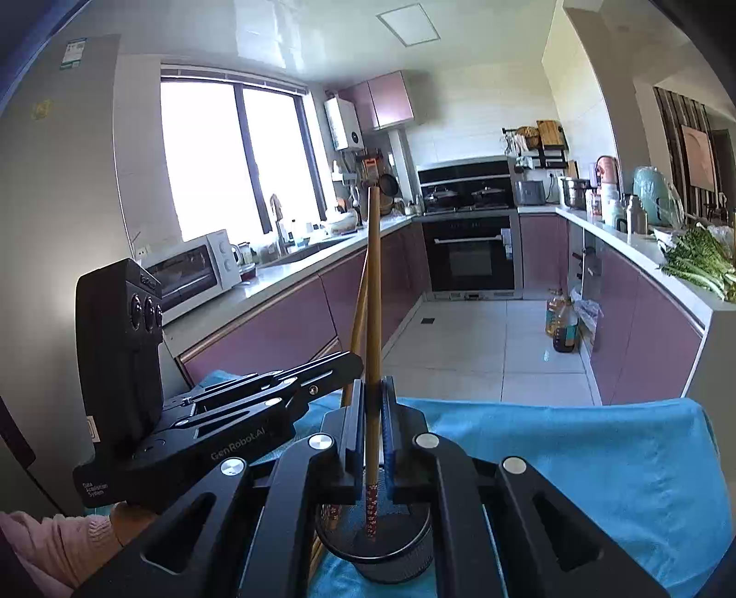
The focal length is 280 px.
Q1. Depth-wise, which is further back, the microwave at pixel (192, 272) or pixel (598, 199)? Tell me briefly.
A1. That would be pixel (598, 199).

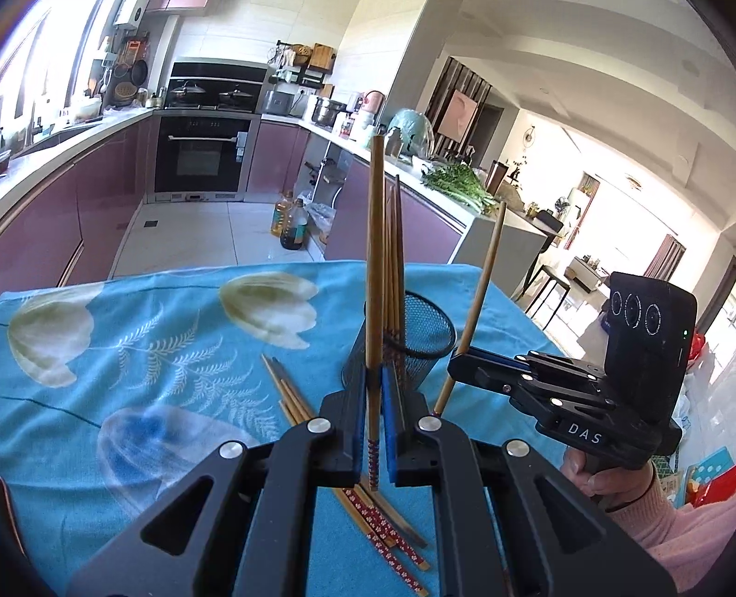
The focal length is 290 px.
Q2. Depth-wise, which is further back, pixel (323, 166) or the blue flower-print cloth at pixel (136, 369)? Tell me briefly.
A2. That would be pixel (323, 166).

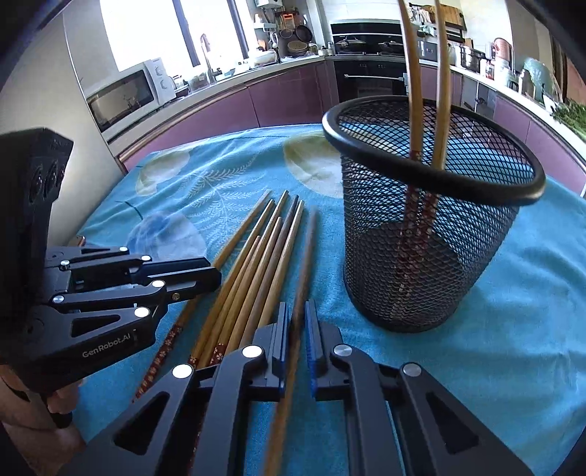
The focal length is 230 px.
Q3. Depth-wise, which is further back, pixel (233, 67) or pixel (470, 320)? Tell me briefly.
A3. That would be pixel (233, 67).

